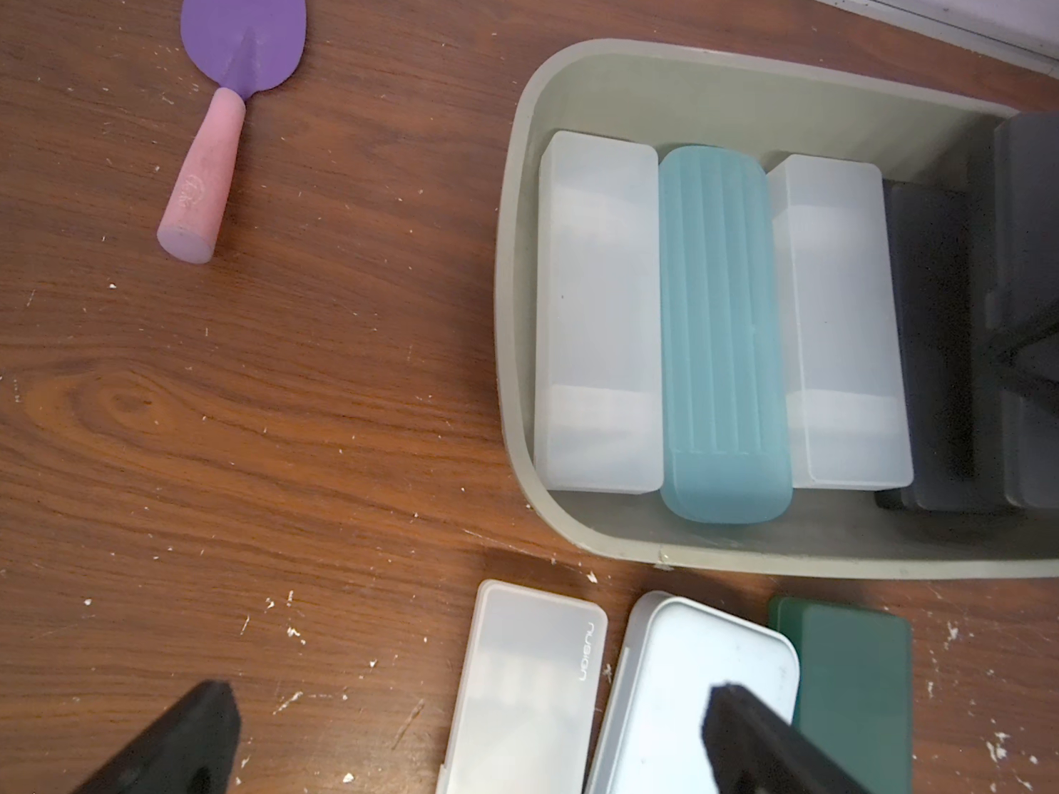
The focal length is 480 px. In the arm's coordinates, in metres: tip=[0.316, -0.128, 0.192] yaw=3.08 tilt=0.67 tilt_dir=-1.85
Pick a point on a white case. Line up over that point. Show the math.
White case: at (533, 657)
Going straight down, the gripper lands at: (416, 568)
Error right in the image ≈ 0.059 m
Error up in the image ≈ -0.038 m
Image right, in the arm's axes = (cos(yaw), sin(yaw)) = (cos(3.08), sin(3.08)) = (-0.998, 0.062)
Image up, in the arm's axes = (-sin(yaw), cos(yaw)) = (-0.062, -0.998)
Move = error right * image right + error up * image up = 0.059 * (-0.998, 0.062) + (-0.038) * (-0.062, -0.998) = (-0.057, 0.042) m
Target = tip + move = (0.316, -0.128) + (-0.057, 0.042) = (0.259, -0.086) m
Distance to move = sqrt((-0.057)^2 + 0.042^2) = 0.071 m
Lined up already (within 0.02 m)? 0.071 >= 0.02, so no
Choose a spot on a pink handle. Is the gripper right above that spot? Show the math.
Pink handle: at (191, 220)
Going straight down, the gripper lands at: (416, 568)
Error right in the image ≈ -0.121 m
Error up in the image ≈ 0.171 m
Image right, in the arm's axes = (cos(yaw), sin(yaw)) = (cos(3.08), sin(3.08)) = (-0.998, 0.062)
Image up, in the arm's axes = (-sin(yaw), cos(yaw)) = (-0.062, -0.998)
Move = error right * image right + error up * image up = -0.121 * (-0.998, 0.062) + 0.171 * (-0.062, -0.998) = (0.110, -0.178) m
Target = tip + move = (0.316, -0.128) + (0.110, -0.178) = (0.426, -0.306) m
Distance to move = sqrt(0.110^2 + (-0.178)^2) = 0.209 m
Lined up (within 0.02 m)? 0.209 >= 0.02, so no
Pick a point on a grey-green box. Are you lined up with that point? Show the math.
Grey-green box: at (851, 716)
Going straight down, the gripper lands at: (416, 568)
Error right in the image ≈ 0.238 m
Error up in the image ≈ -0.074 m
Image right, in the arm's axes = (cos(yaw), sin(yaw)) = (cos(3.08), sin(3.08)) = (-0.998, 0.062)
Image up, in the arm's axes = (-sin(yaw), cos(yaw)) = (-0.062, -0.998)
Move = error right * image right + error up * image up = 0.238 * (-0.998, 0.062) + (-0.074) * (-0.062, -0.998) = (-0.233, 0.089) m
Target = tip + move = (0.316, -0.128) + (-0.233, 0.089) = (0.083, -0.039) m
Distance to move = sqrt((-0.233)^2 + 0.089^2) = 0.249 m
Lined up (within 0.02 m)? 0.249 >= 0.02, so no
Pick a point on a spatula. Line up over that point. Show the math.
Spatula: at (243, 18)
Going straight down, the gripper lands at: (416, 568)
Error right in the image ≈ -0.114 m
Error up in the image ≈ 0.317 m
Image right, in the arm's axes = (cos(yaw), sin(yaw)) = (cos(3.08), sin(3.08)) = (-0.998, 0.062)
Image up, in the arm's axes = (-sin(yaw), cos(yaw)) = (-0.062, -0.998)
Move = error right * image right + error up * image up = -0.114 * (-0.998, 0.062) + 0.317 * (-0.062, -0.998) = (0.094, -0.323) m
Target = tip + move = (0.316, -0.128) + (0.094, -0.323) = (0.410, -0.451) m
Distance to move = sqrt(0.094^2 + (-0.323)^2) = 0.336 m
Lined up already (within 0.02 m)? 0.336 >= 0.02, so no
